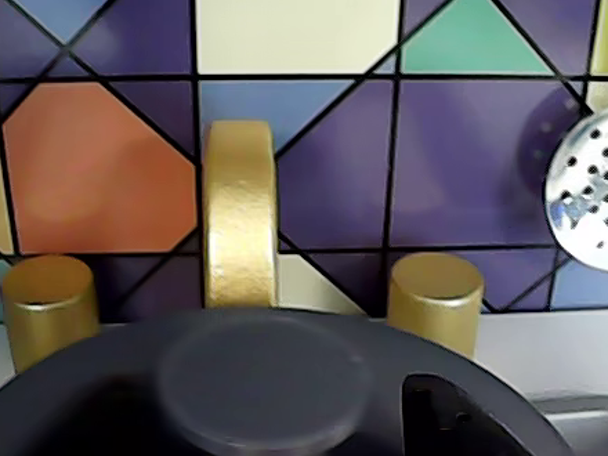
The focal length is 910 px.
1. Where in the image do you see the gold faucet, and how far from the camera (in centimeters)?
(x=241, y=214), 19 cm
